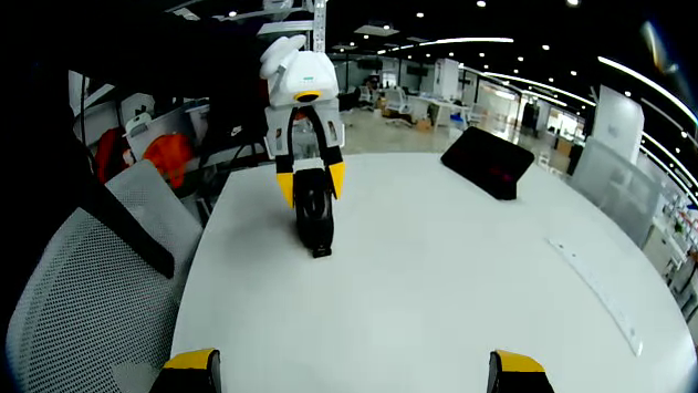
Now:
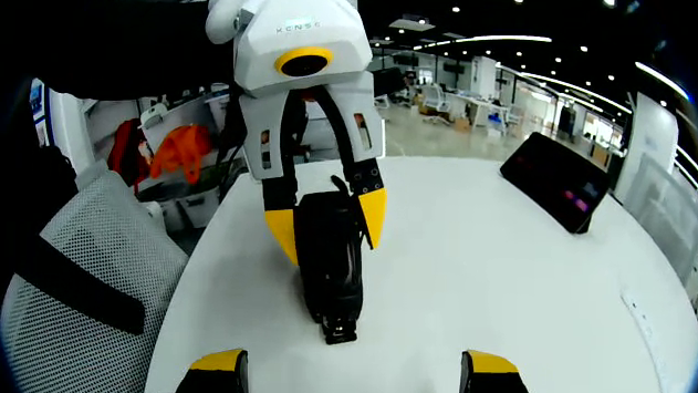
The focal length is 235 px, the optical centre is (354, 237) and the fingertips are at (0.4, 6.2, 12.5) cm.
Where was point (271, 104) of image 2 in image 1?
[283, 114]
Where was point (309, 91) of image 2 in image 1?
[304, 108]
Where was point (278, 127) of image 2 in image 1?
[286, 127]
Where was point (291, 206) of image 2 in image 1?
[292, 172]
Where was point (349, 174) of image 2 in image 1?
[323, 155]
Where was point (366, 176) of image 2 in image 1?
[333, 155]
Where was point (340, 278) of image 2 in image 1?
[320, 210]
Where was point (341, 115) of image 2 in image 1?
[320, 122]
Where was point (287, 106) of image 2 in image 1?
[291, 116]
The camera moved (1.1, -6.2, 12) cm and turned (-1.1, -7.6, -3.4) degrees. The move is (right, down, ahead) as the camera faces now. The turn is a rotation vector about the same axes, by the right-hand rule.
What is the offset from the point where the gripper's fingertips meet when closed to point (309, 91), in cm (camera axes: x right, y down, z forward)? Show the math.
In image 1: (304, 108)
Lens distortion: too large to triangulate
Depth by eye ≈ 15.1 cm
Right of the camera ≈ -3.4 cm
Down from the camera ≈ -11.1 cm
Offset = (right, down, depth) − fingertips = (-3.4, -11.1, 15.1) − (0.4, 6.2, 12.5) = (-3.8, -17.3, 2.6) cm
Is that point where the fingertips would close? no
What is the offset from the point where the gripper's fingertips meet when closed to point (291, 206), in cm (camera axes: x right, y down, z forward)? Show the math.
In image 1: (292, 172)
Lens distortion: small
With the camera's turn undone = (292, 172) rotated by (1.1, 7.6, 3.4) degrees = (328, 166)
Parallax in y = 166 − 206 = -40 px
Pixels from centre = 166 − 237 = -71 px
Depth = (focal length × move down − pixels from centre × move ahead) / parallax = (235 × (-6.2) − (-71) × 12) / (-40) = (-1457 − (-852)) / (-40) = -605 / (-40) = 15.1 cm
Right of the camera ≈ -4.2 cm
Down from the camera ≈ -2.1 cm
Offset = (right, down, depth) − fingertips = (-4.2, -2.1, 15.1) − (0.4, 6.2, 12.5) = (-4.6, -8.3, 2.6) cm
Is that point where the fingertips would close? no
